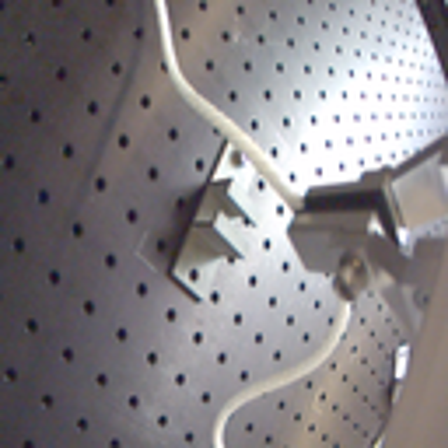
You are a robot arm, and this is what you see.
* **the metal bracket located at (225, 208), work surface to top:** 2.9 cm
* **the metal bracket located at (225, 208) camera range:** 24.4 cm
